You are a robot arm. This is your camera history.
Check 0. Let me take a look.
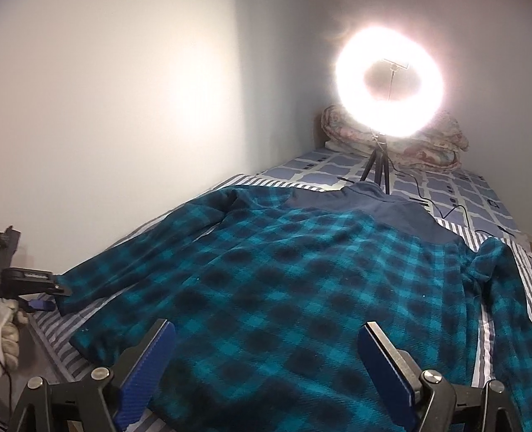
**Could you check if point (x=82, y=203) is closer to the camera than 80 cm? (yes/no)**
yes

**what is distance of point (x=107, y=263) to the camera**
41.8 cm

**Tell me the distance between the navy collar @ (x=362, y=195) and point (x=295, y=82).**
73.3 cm

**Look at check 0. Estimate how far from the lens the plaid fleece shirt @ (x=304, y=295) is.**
32.3 cm

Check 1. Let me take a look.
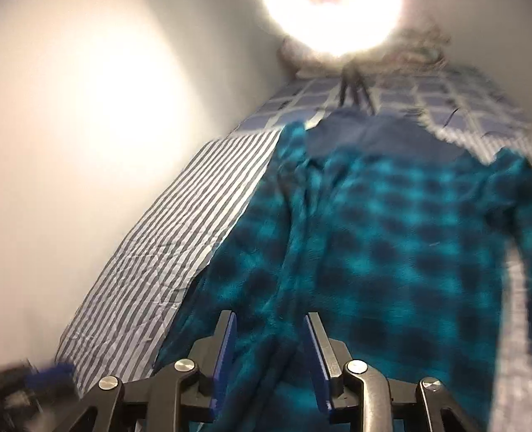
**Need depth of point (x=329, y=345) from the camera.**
8.5 cm

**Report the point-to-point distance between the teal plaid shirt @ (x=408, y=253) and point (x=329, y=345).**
22.1 cm

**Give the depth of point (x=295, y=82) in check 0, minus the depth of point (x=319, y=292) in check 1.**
86.1 cm

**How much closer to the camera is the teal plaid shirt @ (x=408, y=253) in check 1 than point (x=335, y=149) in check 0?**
114.4 cm

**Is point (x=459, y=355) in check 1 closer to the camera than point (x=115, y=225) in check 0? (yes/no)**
yes

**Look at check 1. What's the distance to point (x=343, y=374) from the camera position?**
6.9 cm

